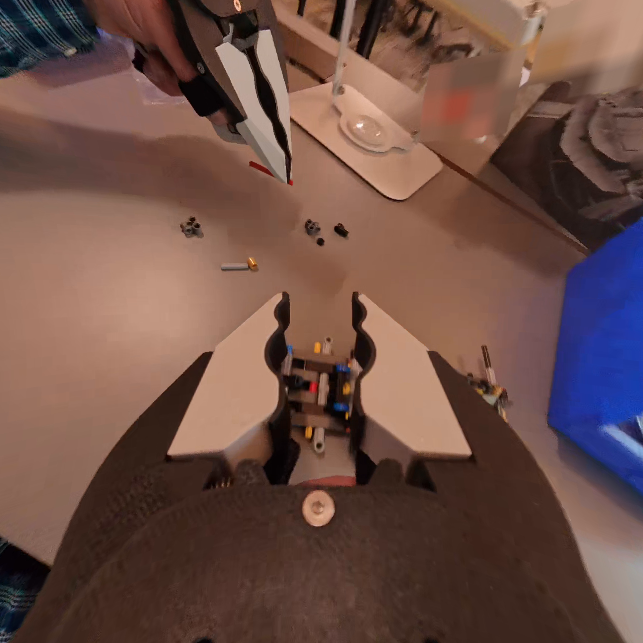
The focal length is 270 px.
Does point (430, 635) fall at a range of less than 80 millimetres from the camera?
yep
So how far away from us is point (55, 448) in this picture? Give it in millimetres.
Roughly 157 millimetres.
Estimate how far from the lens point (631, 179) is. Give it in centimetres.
Depth: 38 centimetres.
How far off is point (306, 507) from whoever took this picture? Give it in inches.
Somewhere near 2 inches.
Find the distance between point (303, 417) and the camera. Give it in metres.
The camera is 0.20 metres from point (303, 417).
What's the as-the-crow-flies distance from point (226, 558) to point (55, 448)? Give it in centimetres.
roughly 18 centimetres
